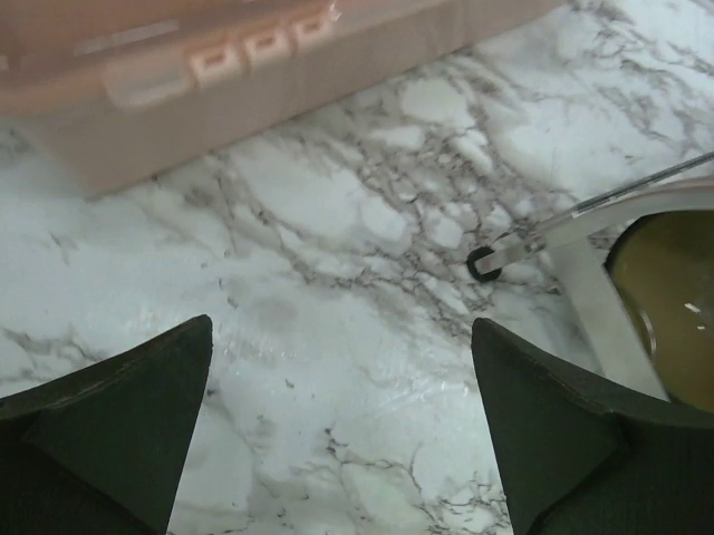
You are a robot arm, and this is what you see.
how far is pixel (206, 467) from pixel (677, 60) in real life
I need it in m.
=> 0.523 meters
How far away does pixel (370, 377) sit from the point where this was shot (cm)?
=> 25.4 centimeters
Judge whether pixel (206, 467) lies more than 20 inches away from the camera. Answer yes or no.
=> no
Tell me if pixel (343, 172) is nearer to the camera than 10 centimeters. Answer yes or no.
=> no
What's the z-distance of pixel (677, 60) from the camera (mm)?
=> 413 millimeters
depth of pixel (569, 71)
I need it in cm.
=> 36.4 centimeters
